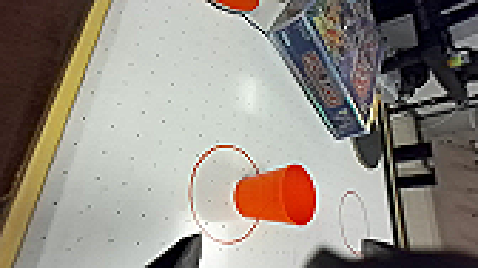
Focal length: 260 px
How long do you think the orange cup located at x=274, y=195 is? -> Around 101 mm, longest side.
From this photo, how wide is the orange cup located at x=274, y=195? -> Probably around 54 mm.
Please estimate how far the orange cup located at x=274, y=195 lies from the yellow edge strip located at x=21, y=209. -> Just about 218 mm.
Camera distance of the yellow edge strip located at x=21, y=209? -> 184 mm or so.
i need the depth for the orange cup located at x=274, y=195 -> 283 mm, roughly.
